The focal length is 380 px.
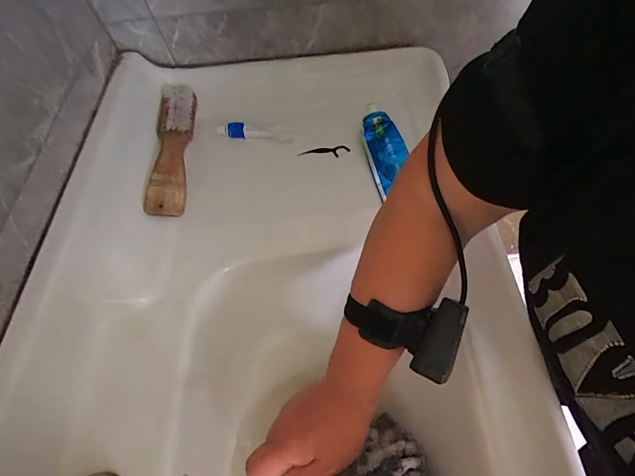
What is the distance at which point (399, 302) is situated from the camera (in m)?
0.308

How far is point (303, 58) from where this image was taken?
561mm

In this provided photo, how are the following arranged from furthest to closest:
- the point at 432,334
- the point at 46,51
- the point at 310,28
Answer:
the point at 310,28
the point at 46,51
the point at 432,334

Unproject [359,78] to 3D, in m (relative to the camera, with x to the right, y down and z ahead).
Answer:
(0.064, -0.236, 0.554)

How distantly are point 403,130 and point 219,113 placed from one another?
284mm

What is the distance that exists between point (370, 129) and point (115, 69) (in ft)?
1.124

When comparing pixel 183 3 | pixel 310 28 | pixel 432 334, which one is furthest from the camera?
pixel 310 28

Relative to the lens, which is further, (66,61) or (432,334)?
(66,61)

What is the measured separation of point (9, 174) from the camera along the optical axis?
0.369 m

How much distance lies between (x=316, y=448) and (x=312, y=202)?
32.7cm

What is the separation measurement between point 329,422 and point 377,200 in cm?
32.9

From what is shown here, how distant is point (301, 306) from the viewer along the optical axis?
1.623 feet

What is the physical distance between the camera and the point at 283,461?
0.318 meters

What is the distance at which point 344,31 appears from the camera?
0.542 meters

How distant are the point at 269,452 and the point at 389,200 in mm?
240

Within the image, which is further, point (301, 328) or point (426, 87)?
point (426, 87)

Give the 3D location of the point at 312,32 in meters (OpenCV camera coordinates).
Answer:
(-0.004, -0.294, 0.541)

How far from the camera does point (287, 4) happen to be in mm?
497

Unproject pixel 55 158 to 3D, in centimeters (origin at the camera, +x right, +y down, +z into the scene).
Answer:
(-26.4, -8.1, 41.7)

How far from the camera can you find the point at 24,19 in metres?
0.400

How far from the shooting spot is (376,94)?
0.563 metres

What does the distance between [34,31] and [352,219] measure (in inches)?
16.09

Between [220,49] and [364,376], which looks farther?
[220,49]
